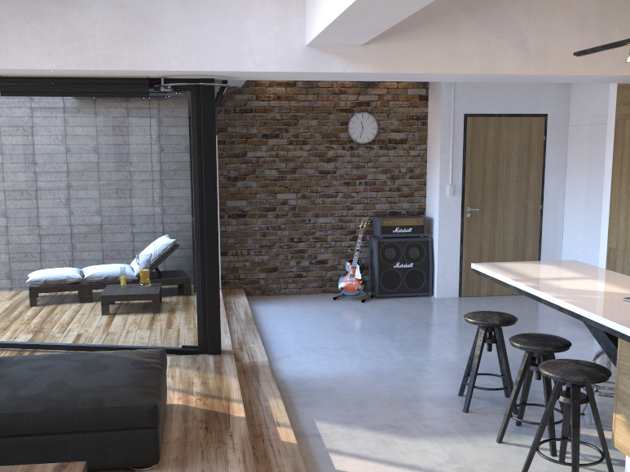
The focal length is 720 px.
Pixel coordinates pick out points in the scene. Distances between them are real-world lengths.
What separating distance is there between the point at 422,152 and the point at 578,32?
12.1ft

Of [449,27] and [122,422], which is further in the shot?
[449,27]

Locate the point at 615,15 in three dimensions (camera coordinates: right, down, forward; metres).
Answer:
(2.09, -1.53, 5.13)

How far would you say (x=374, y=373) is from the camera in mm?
5656

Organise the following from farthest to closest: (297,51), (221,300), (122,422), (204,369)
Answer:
(221,300) > (204,369) > (297,51) > (122,422)

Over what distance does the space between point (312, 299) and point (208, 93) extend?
148 inches

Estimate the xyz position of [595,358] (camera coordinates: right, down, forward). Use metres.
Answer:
(1.84, 0.81, 4.74)

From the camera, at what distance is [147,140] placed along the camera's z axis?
5.37 metres

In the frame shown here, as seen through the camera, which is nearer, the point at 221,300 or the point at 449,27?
the point at 449,27

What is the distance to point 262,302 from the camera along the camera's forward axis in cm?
828

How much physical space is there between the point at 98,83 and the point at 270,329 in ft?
9.88

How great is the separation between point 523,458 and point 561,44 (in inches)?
111

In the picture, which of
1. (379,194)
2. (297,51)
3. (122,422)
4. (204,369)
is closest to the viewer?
(122,422)

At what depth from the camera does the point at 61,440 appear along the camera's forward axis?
338 cm

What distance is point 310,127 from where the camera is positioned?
334 inches

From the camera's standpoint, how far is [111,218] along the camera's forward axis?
216 inches

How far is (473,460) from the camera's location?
407 centimetres

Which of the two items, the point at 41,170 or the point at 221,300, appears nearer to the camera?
the point at 41,170

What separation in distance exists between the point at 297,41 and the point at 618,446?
3.08m

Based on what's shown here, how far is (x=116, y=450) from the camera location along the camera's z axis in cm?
342

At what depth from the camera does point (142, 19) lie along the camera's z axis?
4616mm

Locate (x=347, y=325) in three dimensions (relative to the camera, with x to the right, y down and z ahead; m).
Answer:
(0.32, 0.90, 7.17)

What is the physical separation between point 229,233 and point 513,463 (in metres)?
5.09
